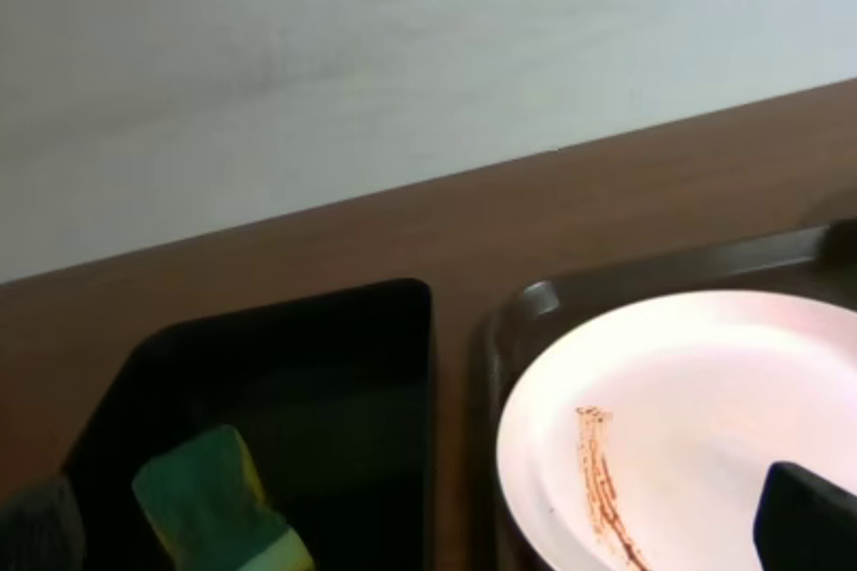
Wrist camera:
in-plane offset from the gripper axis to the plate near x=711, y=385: Right: 0.135 metres and down: 0.122 metres
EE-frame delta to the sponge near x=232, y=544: Left: 0.079 metres, down: 0.157 metres and forward: 0.132 metres
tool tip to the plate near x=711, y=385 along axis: 0.194 metres
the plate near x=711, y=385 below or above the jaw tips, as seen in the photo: Above
